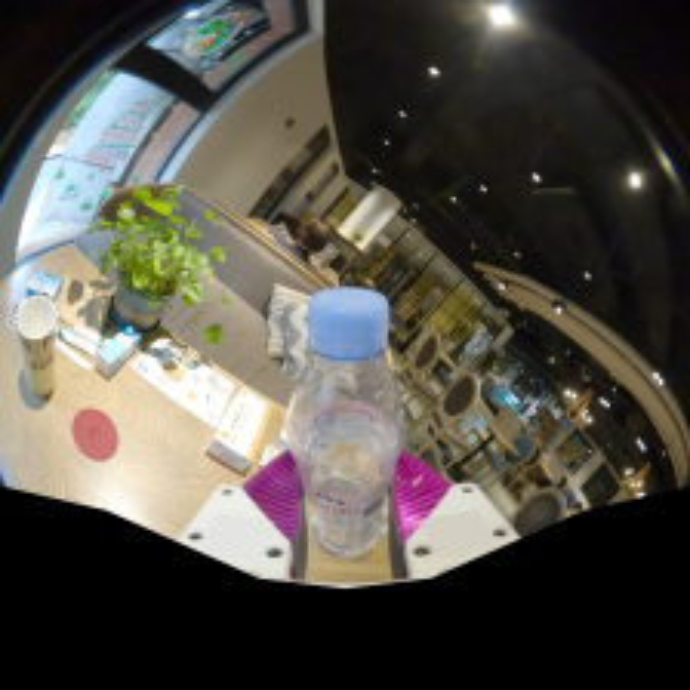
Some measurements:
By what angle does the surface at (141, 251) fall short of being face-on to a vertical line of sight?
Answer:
54°.
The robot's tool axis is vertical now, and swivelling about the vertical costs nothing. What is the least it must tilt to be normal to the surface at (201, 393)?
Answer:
1°.
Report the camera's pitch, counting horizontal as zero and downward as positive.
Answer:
18°.
